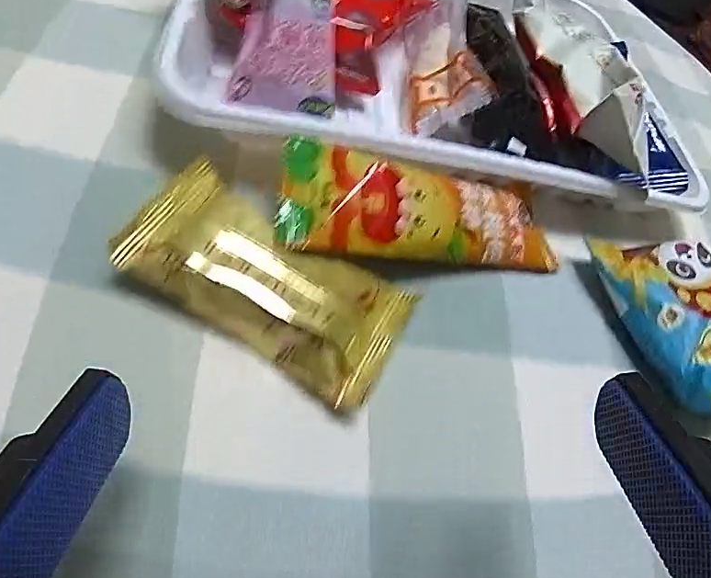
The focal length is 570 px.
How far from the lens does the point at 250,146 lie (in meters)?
0.243

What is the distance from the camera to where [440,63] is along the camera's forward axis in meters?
0.274

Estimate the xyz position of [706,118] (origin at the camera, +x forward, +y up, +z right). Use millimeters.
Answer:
(429, 146, 323)

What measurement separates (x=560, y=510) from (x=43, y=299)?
205mm

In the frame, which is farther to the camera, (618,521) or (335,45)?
(335,45)

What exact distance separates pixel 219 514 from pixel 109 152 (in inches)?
5.95

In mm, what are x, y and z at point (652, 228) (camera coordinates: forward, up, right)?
(306, 32, 178)

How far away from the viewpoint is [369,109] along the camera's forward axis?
0.904 feet

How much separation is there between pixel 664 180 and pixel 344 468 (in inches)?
9.21

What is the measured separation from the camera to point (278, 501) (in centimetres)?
17.2

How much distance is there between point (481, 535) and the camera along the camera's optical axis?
184 millimetres

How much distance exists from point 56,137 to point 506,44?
0.234 m

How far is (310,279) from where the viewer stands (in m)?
0.196

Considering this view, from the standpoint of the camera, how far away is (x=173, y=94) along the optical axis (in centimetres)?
19.8

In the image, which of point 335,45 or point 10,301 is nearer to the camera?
point 10,301

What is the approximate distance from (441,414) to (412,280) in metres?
0.057

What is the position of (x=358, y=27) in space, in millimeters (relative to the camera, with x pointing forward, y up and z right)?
(262, 130, 1)

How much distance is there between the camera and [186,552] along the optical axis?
15.4 cm

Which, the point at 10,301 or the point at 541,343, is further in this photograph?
the point at 541,343

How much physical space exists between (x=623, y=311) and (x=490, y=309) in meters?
0.067

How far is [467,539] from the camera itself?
0.596 ft
